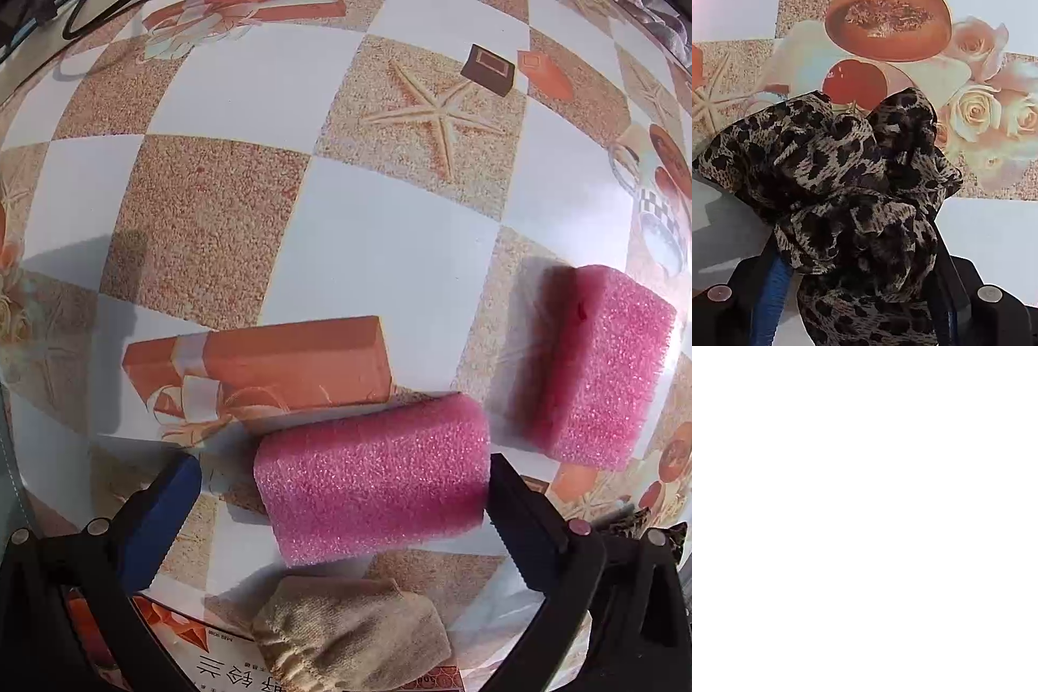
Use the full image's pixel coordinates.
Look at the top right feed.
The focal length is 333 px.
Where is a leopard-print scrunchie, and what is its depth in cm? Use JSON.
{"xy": [843, 187], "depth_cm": 10.0}
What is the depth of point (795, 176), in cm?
9.9
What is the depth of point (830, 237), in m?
0.093
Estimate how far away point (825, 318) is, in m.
0.100
